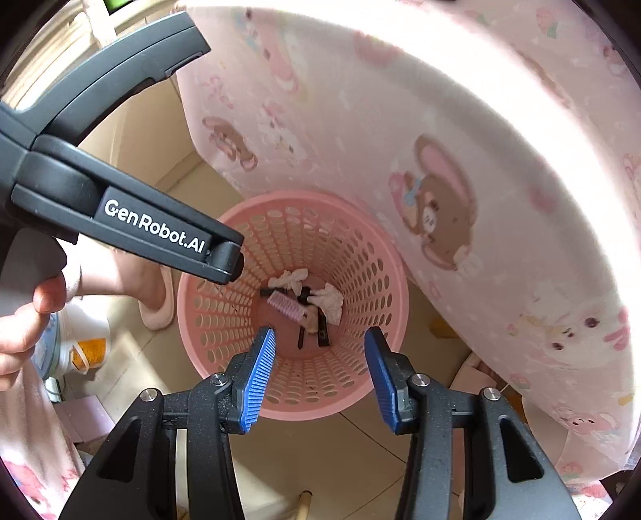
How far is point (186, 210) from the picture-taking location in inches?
2.81

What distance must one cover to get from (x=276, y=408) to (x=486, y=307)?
208mm

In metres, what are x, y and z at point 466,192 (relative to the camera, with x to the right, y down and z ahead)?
(0.054, -0.029, 0.077)

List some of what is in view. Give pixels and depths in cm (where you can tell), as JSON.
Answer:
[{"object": "white container", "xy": [80, 339]}, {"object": "pink cartoon-print tablecloth", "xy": [440, 140], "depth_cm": 6.8}, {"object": "checked pink-and-blue packet", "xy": [285, 305], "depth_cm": 40.8}, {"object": "black strip", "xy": [322, 330], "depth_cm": 43.3}]

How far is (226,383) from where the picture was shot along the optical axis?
74mm

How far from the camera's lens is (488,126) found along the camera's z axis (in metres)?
0.050

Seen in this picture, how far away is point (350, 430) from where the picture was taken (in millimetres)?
400

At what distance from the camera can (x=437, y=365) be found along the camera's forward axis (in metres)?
0.428

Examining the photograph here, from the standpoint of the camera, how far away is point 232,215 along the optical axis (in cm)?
25.5

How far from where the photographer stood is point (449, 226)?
0.344ft

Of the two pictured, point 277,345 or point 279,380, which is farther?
point 277,345

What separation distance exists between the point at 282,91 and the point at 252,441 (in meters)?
0.537

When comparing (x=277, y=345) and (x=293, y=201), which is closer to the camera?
(x=293, y=201)

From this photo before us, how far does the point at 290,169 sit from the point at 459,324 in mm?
241

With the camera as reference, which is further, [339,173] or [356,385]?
[356,385]

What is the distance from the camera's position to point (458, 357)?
431 mm

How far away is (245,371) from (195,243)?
0.050 meters

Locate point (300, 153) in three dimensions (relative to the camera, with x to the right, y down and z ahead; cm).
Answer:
(-2.0, -11.3, 21.9)
